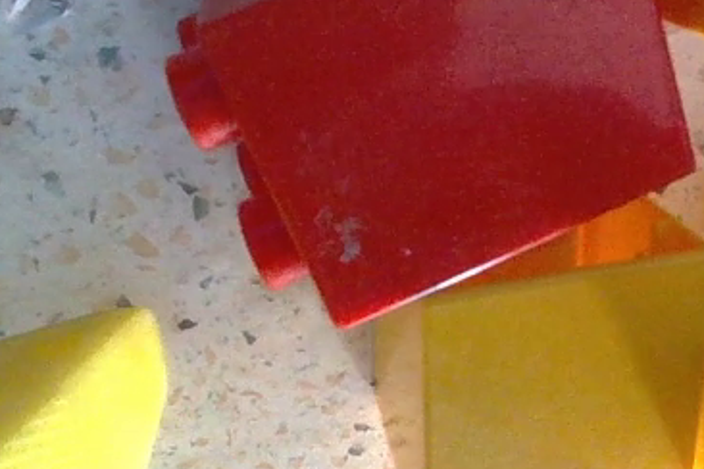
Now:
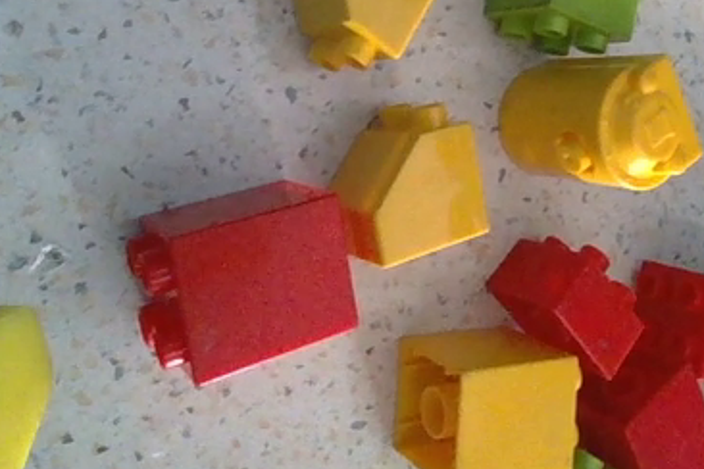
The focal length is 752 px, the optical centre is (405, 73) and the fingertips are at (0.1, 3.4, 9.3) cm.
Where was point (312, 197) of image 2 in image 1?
out of view
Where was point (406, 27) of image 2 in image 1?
out of view
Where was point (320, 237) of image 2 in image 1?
out of view
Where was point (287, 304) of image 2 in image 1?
[526, 136]
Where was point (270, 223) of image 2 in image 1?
out of view
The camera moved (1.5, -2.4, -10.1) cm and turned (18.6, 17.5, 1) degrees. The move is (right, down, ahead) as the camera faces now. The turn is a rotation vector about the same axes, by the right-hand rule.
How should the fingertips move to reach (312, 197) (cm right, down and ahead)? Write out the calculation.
Same point in image 1: out of view, so can't triangulate
Estimated depth ≈ 16.9 cm
Right of the camera = (x - centre x) * depth / focal length = (312 - 405) * 16.9 / 752 = -2.1 cm
Down from the camera = (y - centre y) * depth / focal length = (197 - 73) * 16.9 / 752 = 2.8 cm
From the fingertips = (right, down, depth) - fingertips = (-2.1, 2.8, 16.9) - (0.1, 3.4, 9.3) = (-2.2, -0.6, 7.6) cm
Would the fingertips close on that exact spot? no
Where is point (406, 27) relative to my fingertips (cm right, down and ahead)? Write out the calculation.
Same point in image 1: out of view, so can't triangulate
Estimated depth ≈ 17.9 cm
Right of the camera = (x - centre x) * depth / focal length = (406 - 405) * 17.9 / 752 = 0.0 cm
Down from the camera = (y - centre y) * depth / focal length = (27 - 73) * 17.9 / 752 = -1.1 cm
From the fingertips = (right, down, depth) - fingertips = (0.0, -1.1, 17.9) - (0.1, 3.4, 9.3) = (-0.1, -4.5, 8.6) cm
Would the fingertips close on that exact spot? no
